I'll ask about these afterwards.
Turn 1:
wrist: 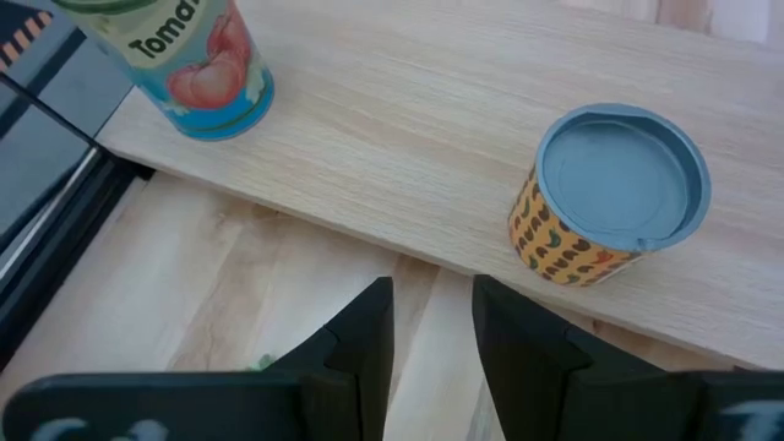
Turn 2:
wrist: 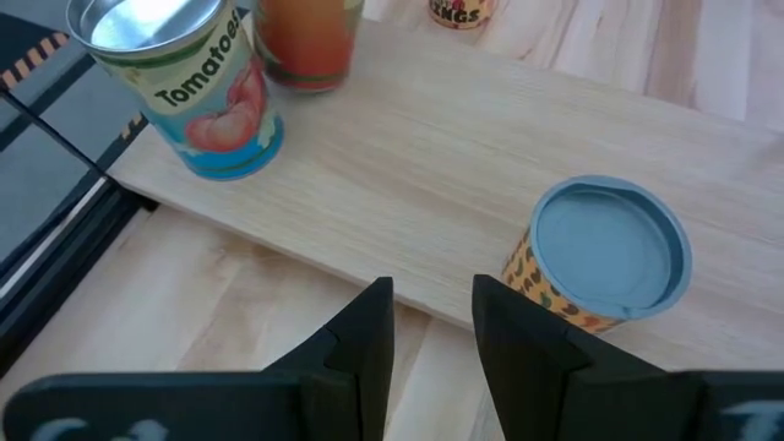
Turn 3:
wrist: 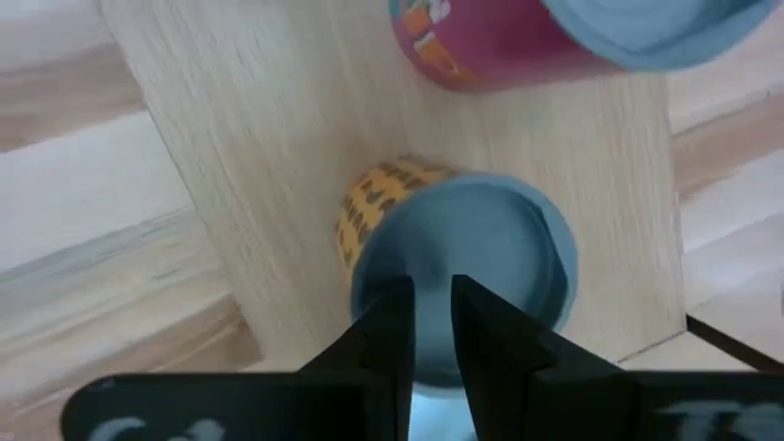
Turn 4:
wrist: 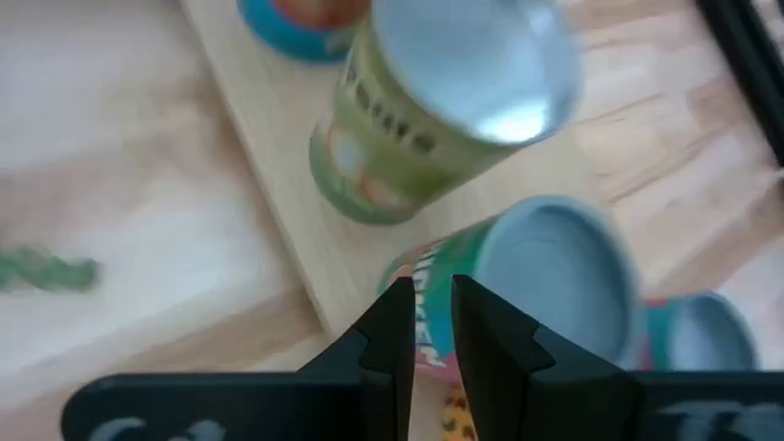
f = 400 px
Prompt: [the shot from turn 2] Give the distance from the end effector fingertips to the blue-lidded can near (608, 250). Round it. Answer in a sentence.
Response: The straight-line distance between the gripper tips and the blue-lidded can near (608, 250) is 10 centimeters.

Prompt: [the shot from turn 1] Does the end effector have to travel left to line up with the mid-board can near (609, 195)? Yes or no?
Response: no

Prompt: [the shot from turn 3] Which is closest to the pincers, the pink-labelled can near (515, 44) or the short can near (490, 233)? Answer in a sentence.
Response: Of the pink-labelled can near (515, 44) and the short can near (490, 233), the manipulator's fingertips sit nearer to the short can.

